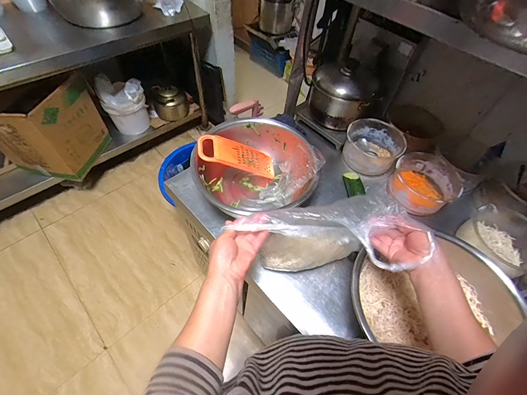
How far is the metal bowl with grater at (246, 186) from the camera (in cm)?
76.2
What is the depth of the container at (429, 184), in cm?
78.3
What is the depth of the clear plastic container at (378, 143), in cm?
85.5
